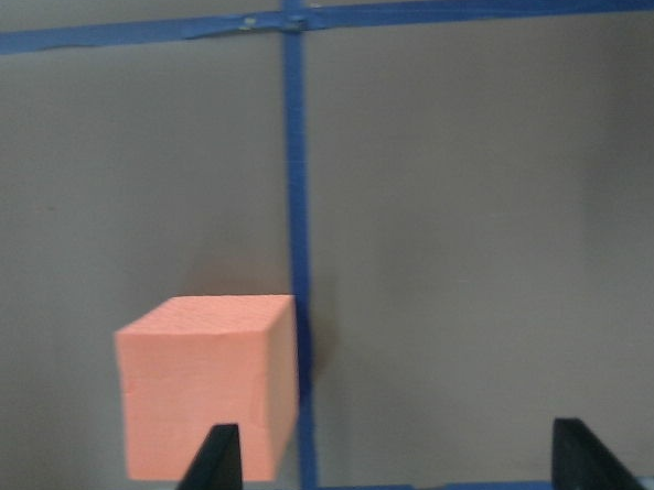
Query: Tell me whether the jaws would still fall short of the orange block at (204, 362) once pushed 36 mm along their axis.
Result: Yes
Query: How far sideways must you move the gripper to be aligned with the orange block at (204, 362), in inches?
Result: Left by 3.0 in
